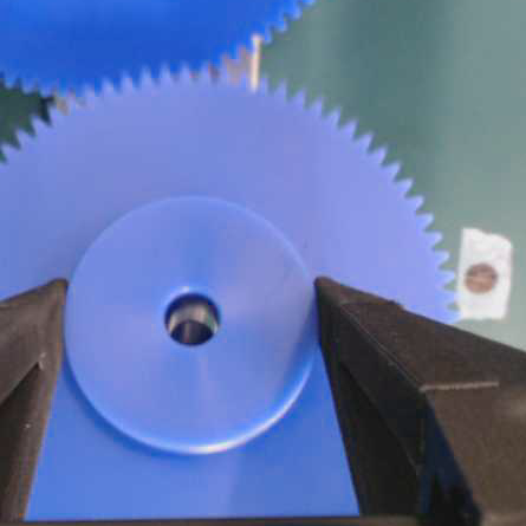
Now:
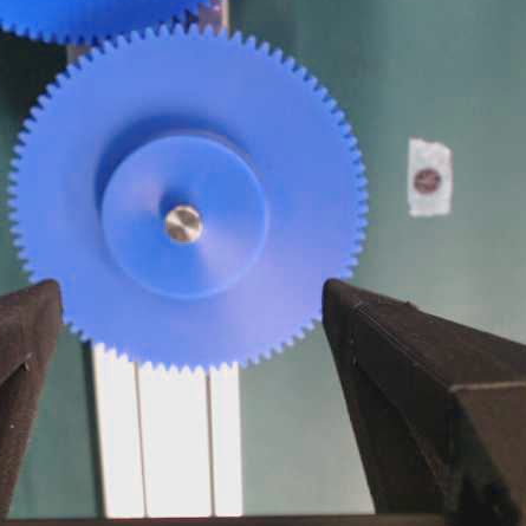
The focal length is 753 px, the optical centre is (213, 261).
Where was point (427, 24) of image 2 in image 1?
[501, 87]
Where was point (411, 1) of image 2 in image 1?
[485, 58]
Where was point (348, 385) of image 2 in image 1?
on the gripper
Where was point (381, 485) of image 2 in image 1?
on the gripper
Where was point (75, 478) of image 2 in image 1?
out of view
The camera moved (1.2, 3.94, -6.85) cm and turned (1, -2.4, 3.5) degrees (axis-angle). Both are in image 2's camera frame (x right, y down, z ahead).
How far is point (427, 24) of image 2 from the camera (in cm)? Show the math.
Same point in image 1: (501, 87)
Lens distortion: small
With the camera's turn undone = (501, 87) rotated by (-1, 2.4, -3.5) degrees = (525, 80)
Parallax in x = 525 - 427 = 98 px
Pixels from centre = 525 - 213 = 312 px
Depth = (focal length · move right - pixels from centre · move ahead) / parallax = (753 · 1.2 - 312 · (-6.85)) / 98 = (903.6 - (-2137.2)) / 98 = 3040.8 / 98 = 31.0 cm
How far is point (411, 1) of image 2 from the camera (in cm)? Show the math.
Same point in image 1: (485, 58)
Lens distortion: small
With the camera's turn undone = (485, 58) rotated by (-1, 2.4, -3.5) degrees = (507, 52)
Parallax in x = 507 - 411 = 96 px
Pixels from centre = 507 - 213 = 294 px
Depth = (focal length · move right - pixels from centre · move ahead) / parallax = (753 · 1.2 - 294 · (-6.85)) / 96 = (903.6 - (-2013.9)) / 96 = 2917.5 / 96 = 30.4 cm
